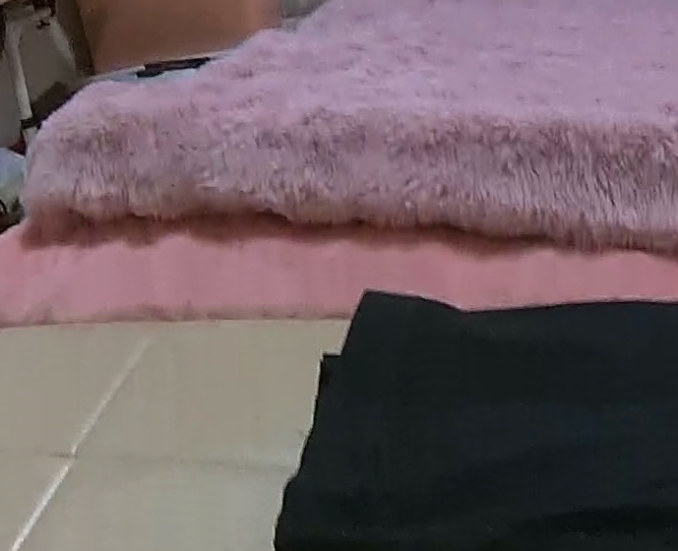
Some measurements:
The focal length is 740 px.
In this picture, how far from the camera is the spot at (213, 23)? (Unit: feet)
6.3 feet
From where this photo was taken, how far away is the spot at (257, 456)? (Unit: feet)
1.4 feet
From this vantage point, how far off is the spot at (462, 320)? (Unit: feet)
1.5 feet
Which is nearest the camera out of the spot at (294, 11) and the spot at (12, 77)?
the spot at (12, 77)
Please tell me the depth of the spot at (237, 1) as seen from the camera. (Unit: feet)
6.2 feet
